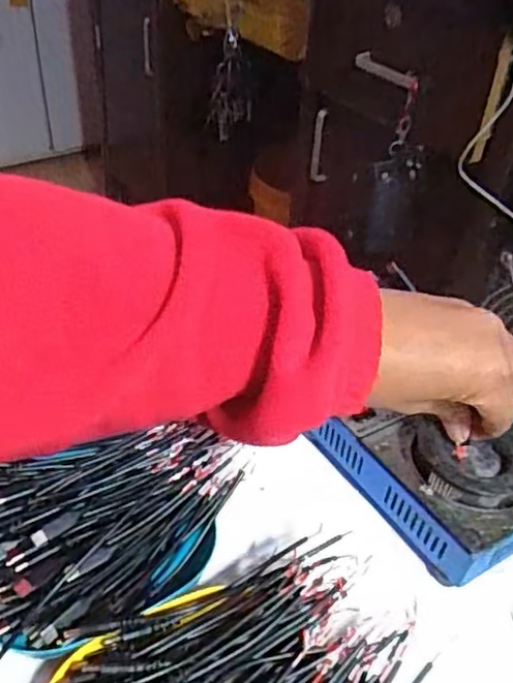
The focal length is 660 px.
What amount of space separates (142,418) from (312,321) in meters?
0.099

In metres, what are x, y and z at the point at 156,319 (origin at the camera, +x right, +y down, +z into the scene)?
(-0.046, -0.010, 0.297)

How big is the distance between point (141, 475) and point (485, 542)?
0.194m

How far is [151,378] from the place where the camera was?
0.306 metres

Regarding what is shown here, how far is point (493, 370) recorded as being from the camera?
0.327m

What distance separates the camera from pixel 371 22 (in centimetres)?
74.8

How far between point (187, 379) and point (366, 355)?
0.087 meters

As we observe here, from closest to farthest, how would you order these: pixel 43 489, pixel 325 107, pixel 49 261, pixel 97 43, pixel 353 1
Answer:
pixel 49 261 < pixel 43 489 < pixel 353 1 < pixel 325 107 < pixel 97 43

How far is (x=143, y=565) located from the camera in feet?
1.151

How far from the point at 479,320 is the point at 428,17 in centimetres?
46.2

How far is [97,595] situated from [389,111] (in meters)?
0.615

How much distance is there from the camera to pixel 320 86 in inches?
34.48

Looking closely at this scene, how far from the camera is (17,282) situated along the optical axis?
0.278m

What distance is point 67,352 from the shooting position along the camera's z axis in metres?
0.291

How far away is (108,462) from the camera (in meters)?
0.387

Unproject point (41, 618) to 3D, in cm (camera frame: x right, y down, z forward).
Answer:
(-10.8, 13.9, 31.7)

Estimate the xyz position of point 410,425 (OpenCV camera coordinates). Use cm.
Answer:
(9.5, 5.3, 42.3)

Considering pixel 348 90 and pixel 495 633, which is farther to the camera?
pixel 348 90

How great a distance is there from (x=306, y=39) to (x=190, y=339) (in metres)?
0.745

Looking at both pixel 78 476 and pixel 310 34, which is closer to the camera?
pixel 78 476

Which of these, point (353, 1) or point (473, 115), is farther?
point (353, 1)

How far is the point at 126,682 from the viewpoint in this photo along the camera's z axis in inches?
11.14

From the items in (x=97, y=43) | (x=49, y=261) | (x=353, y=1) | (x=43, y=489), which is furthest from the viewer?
(x=97, y=43)
